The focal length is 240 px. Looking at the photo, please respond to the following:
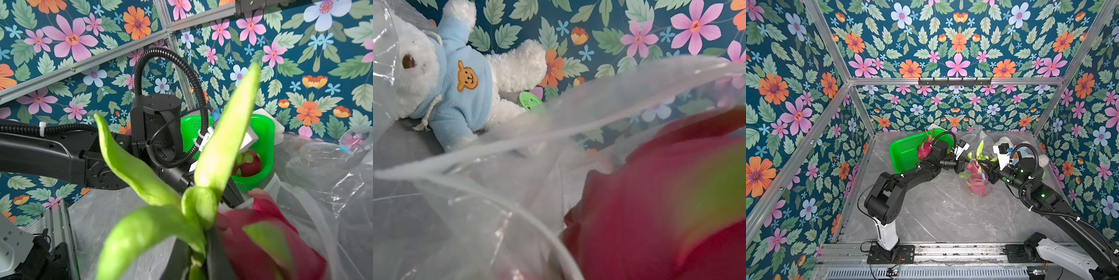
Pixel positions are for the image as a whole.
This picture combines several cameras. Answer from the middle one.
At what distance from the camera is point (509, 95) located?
1.503 feet

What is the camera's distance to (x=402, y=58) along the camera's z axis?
278mm

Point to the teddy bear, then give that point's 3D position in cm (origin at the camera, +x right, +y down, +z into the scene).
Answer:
(456, 87), at (-13.9, -6.4, 33.8)

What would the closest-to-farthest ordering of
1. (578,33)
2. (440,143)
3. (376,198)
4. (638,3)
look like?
(376,198)
(440,143)
(638,3)
(578,33)

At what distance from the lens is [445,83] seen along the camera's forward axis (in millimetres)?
330

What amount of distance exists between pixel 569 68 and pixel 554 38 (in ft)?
0.237

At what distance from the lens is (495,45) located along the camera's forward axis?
601 mm

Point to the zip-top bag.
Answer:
[441,234]

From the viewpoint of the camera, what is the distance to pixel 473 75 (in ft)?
1.187

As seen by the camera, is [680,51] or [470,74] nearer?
[470,74]

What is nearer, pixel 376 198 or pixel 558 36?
pixel 376 198

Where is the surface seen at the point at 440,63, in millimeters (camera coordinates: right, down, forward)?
(-151, -89, 321)

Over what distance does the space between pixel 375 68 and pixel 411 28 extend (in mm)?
161

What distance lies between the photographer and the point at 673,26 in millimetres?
519

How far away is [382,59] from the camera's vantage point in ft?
0.569

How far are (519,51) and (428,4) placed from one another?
31.2cm

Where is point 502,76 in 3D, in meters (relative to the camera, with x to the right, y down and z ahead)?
(-0.095, -0.098, 0.421)

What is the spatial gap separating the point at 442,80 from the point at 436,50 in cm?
3.4

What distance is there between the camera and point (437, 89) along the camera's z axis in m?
0.321
